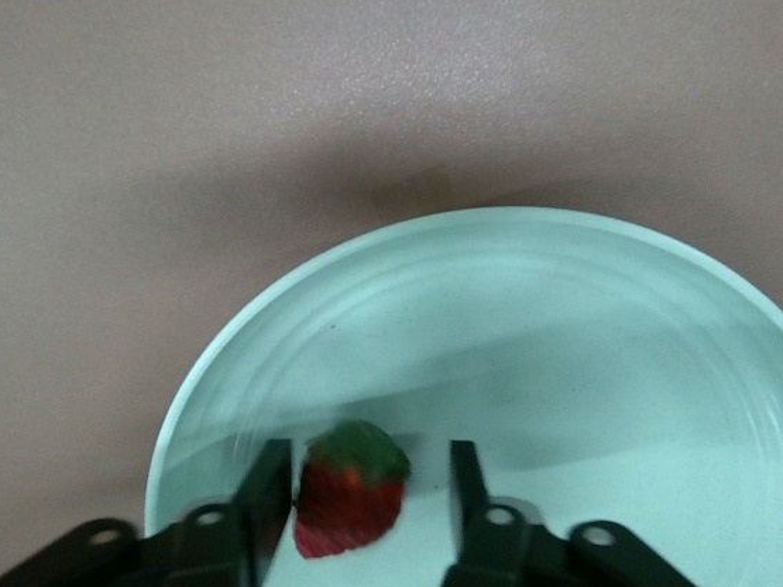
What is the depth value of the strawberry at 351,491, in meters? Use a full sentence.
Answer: The strawberry at 351,491 has a depth from the camera of 0.14 m.
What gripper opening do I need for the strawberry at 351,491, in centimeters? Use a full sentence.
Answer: The real width of the strawberry at 351,491 is roughly 3 cm.
